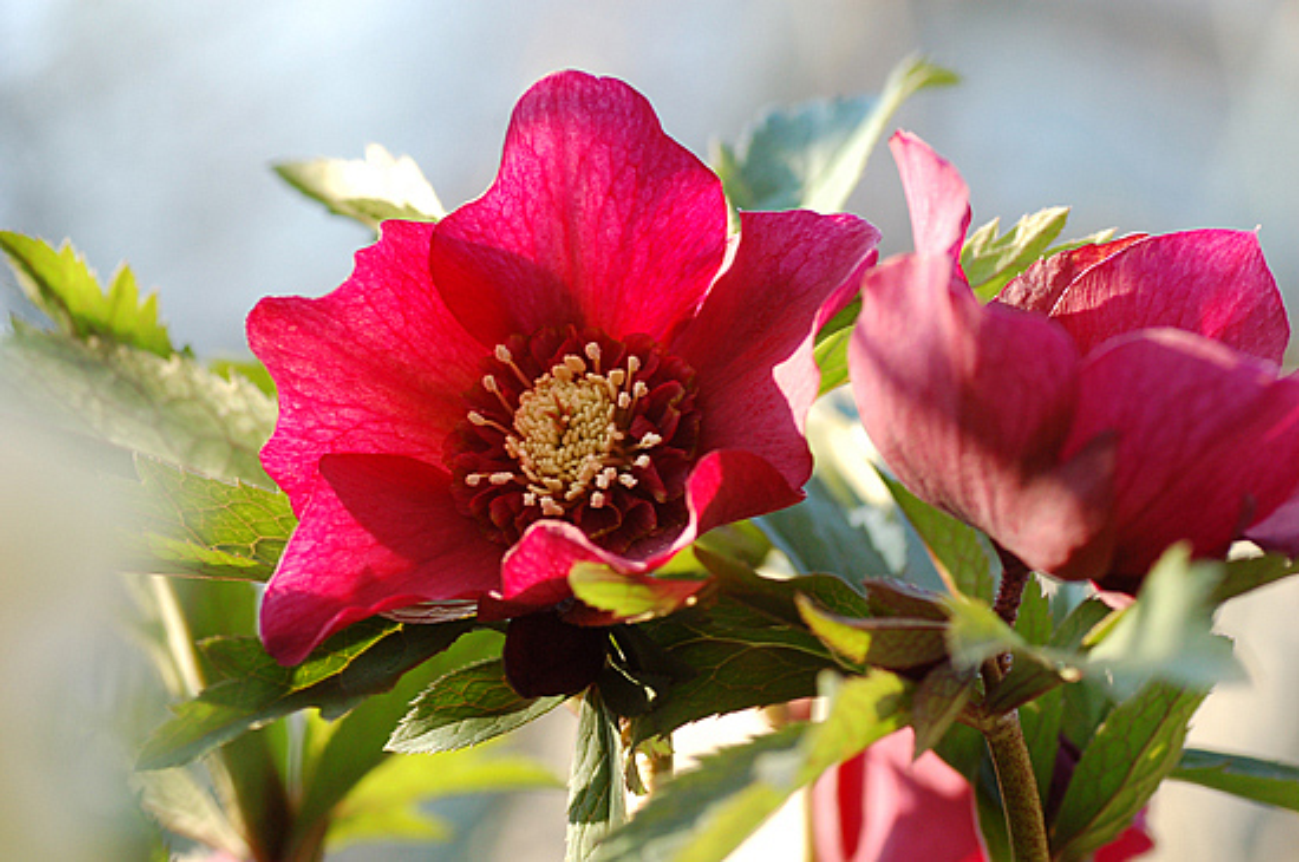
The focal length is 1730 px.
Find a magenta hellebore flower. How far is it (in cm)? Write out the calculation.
Location: (546, 383)
Endpoints: (263, 605), (853, 218)
Size in pixels = sqrt((853 - 263)^2 + (605 - 218)^2) = 706 px
Actual size ≈ 7.0 cm
Depth = focal length * actual size / size in pixels = 1730 * 7.0 / 706 = 17.2 cm
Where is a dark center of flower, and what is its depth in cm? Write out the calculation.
Location: (577, 438)
Endpoints: (447, 454), (697, 423)
Size in pixels = sqrt((697 - 447)^2 + (454 - 423)^2) = 252 px
Actual size ≈ 2.6 cm
Depth = focal length * actual size / size in pixels = 1730 * 2.6 / 252 = 17.8 cm
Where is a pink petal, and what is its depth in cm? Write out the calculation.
Location: (978, 414)
Endpoints: (872, 270), (1094, 567)
Size in pixels = sqrt((1094 - 872)^2 + (567 - 270)^2) = 371 px
Actual size ≈ 3.0 cm
Depth = focal length * actual size / size in pixels = 1730 * 3.0 / 371 = 14.0 cm
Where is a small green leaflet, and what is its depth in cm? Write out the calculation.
Location: (291, 686)
Endpoints: (140, 754), (466, 624)
Size in pixels = sqrt((466 - 140)^2 + (754 - 624)^2) = 351 px
Actual size ≈ 3.4 cm
Depth = focal length * actual size / size in pixels = 1730 * 3.4 / 351 = 16.8 cm
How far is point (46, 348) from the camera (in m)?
0.198
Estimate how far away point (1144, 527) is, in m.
0.142
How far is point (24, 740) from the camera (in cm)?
12.9
